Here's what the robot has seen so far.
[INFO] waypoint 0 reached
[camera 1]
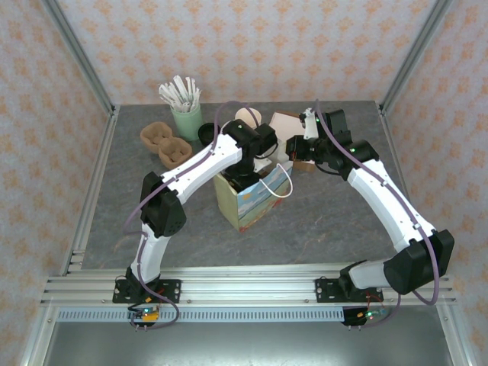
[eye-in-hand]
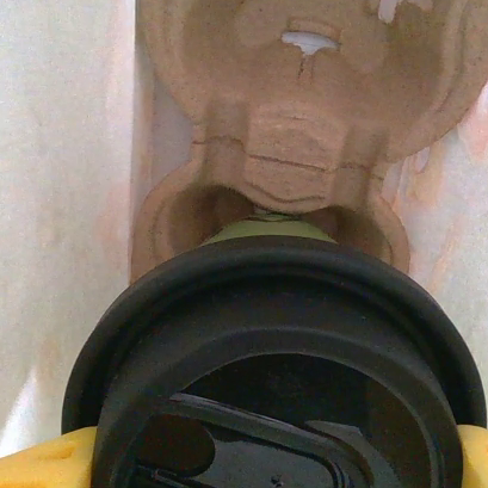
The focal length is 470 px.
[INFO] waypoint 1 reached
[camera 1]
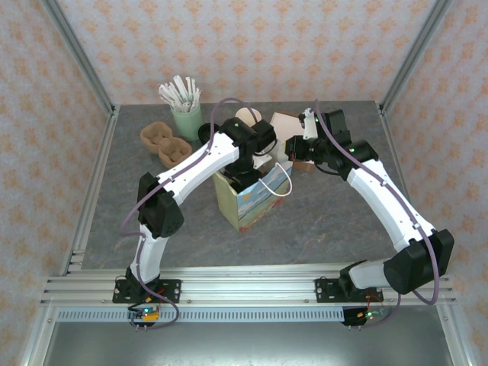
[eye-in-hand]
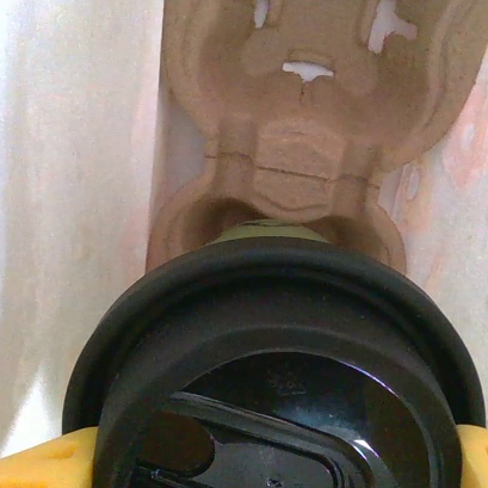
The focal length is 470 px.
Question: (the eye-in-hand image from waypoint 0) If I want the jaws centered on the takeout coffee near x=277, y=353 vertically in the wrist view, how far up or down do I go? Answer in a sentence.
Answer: Nudge it 2.9 cm up.

